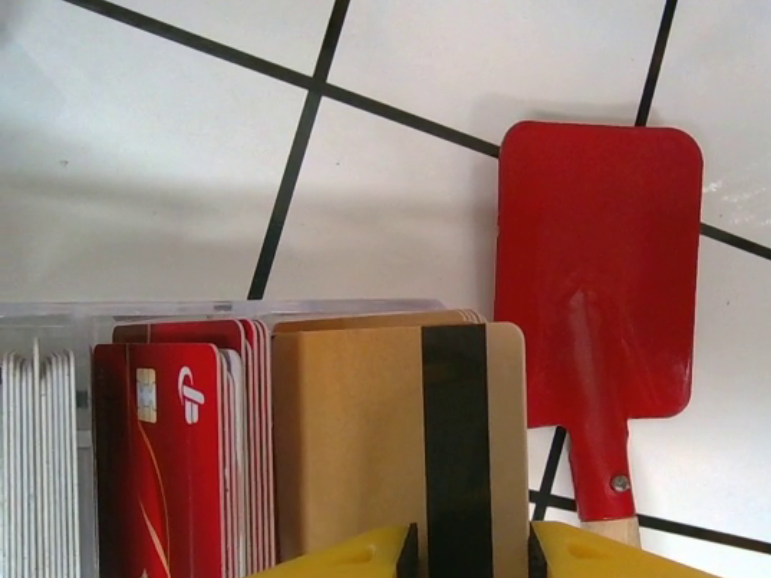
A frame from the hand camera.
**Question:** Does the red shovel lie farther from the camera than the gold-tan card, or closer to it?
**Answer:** farther

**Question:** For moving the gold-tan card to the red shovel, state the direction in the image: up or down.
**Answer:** up

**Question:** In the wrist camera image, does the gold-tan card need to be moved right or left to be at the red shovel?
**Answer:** right

